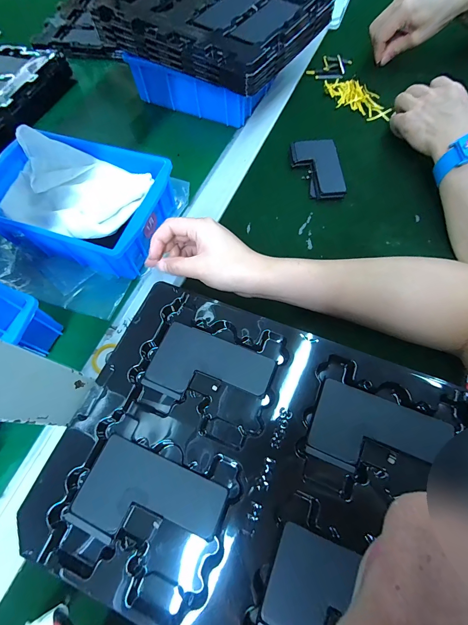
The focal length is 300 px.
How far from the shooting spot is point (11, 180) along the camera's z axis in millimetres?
353

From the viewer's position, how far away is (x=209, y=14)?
1.301ft

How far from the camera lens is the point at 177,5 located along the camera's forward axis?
40.4 cm

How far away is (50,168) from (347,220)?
1.207ft

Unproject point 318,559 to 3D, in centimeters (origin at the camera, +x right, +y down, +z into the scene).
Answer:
(5.4, 15.7, 18.9)

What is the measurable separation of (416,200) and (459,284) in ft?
0.576

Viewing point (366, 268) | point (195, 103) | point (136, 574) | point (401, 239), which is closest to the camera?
point (136, 574)

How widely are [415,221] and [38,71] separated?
59.4 centimetres

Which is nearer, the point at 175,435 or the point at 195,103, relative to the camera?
the point at 175,435

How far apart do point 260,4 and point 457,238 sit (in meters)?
0.401

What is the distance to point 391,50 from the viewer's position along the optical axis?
0.454 meters

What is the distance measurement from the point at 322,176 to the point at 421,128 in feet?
0.398

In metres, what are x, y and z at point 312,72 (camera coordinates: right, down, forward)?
(0.127, -0.388, 0.481)

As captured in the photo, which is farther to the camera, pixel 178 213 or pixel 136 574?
pixel 178 213

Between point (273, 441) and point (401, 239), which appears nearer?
point (273, 441)

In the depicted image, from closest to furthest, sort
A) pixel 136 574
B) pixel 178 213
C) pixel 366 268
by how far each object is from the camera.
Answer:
pixel 136 574 < pixel 366 268 < pixel 178 213

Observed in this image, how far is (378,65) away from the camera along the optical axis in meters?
0.473

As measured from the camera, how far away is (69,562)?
0.188 meters

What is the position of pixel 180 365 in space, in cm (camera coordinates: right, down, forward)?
(-4.4, 4.4, 24.5)

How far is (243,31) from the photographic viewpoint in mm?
375

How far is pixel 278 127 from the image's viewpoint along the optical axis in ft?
1.415

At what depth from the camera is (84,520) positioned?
0.653 ft

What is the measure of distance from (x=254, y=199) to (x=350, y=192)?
12.2 cm
